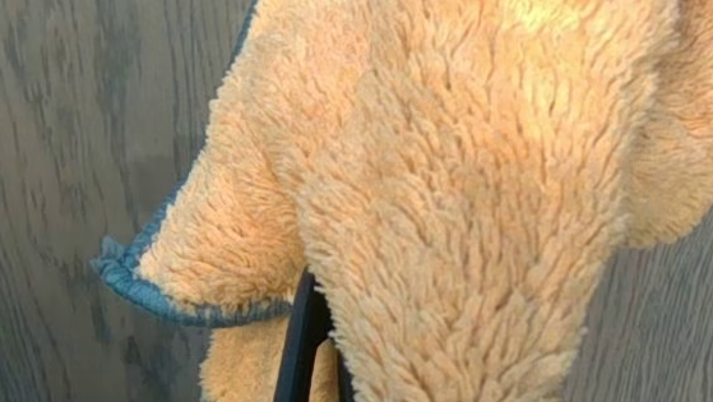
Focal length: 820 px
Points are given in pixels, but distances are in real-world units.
est. distance the point at (633, 309) to the point at (129, 336)	0.302 meters.
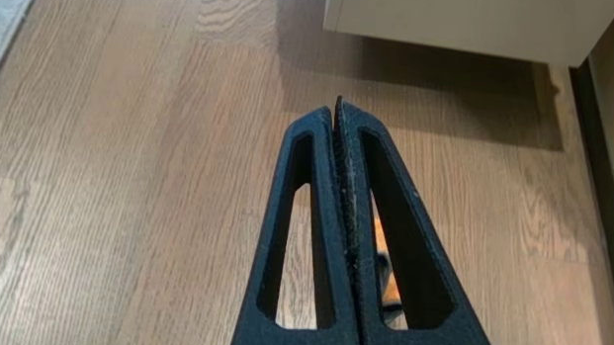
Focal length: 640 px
est. distance the point at (34, 295) to the point at (490, 156)	0.665 meters.
